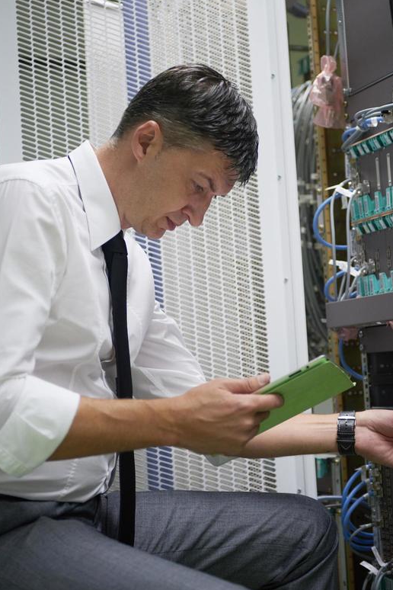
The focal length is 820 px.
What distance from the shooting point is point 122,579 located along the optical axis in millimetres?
1176

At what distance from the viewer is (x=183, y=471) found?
199 centimetres

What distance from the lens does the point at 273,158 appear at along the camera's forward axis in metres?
2.10

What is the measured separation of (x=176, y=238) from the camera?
2043 mm

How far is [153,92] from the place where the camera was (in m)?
1.48

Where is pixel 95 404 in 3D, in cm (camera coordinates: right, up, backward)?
(-15, -16, -119)

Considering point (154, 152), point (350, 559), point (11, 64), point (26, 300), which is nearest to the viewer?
point (26, 300)

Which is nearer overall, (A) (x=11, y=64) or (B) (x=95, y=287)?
(B) (x=95, y=287)

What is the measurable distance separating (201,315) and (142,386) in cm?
35

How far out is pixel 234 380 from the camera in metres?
1.27

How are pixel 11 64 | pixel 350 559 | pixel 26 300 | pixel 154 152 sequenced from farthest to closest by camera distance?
pixel 350 559
pixel 11 64
pixel 154 152
pixel 26 300

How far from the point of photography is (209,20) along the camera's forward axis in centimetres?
210

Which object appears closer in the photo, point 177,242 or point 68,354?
point 68,354

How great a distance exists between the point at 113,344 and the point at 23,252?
33 cm

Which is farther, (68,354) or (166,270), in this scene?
(166,270)

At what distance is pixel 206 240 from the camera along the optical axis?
206cm

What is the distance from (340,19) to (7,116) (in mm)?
848

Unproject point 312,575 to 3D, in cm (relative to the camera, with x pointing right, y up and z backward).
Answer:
(23, -55, -162)

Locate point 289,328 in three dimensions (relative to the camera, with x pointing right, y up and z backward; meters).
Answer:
(0.24, -0.09, -2.08)

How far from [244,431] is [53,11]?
1271 millimetres

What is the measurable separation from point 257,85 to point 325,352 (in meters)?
1.09

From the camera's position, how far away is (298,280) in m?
2.09

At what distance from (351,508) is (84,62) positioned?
1.32 metres
